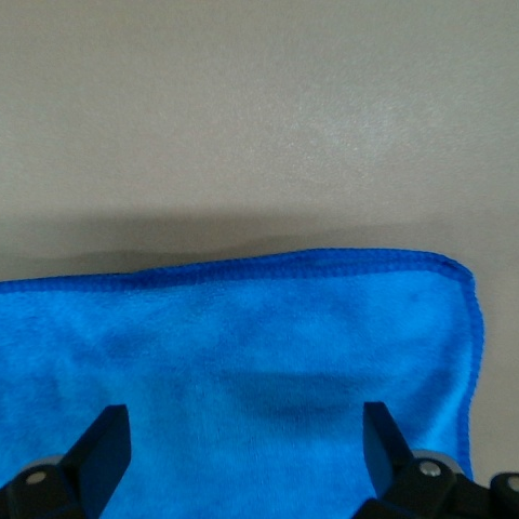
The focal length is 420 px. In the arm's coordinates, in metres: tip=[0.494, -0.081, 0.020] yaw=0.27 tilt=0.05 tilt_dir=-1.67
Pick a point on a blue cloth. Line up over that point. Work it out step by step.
Blue cloth: at (243, 364)
Spot straight below the gripper: (250, 386)
Offset right in the image ≈ -0.003 m
Offset up in the image ≈ 0.011 m
Image right, in the arm's axes = (cos(yaw), sin(yaw)) = (cos(0.27), sin(0.27)) = (0.964, 0.267)
Image up, in the arm's axes = (-sin(yaw), cos(yaw)) = (-0.267, 0.964)
Move = offset right × image right + offset up × image up = -0.003 × (0.964, 0.267) + 0.011 × (-0.267, 0.964) = (-0.006, 0.010) m
Target = tip + move = (0.494, -0.081) + (-0.006, 0.010) = (0.488, -0.071) m
Length of the move = √((-0.006)² + 0.010²) = 0.012 m
Lined up already (within 0.02 m)? 0.012 < 0.02, so yes
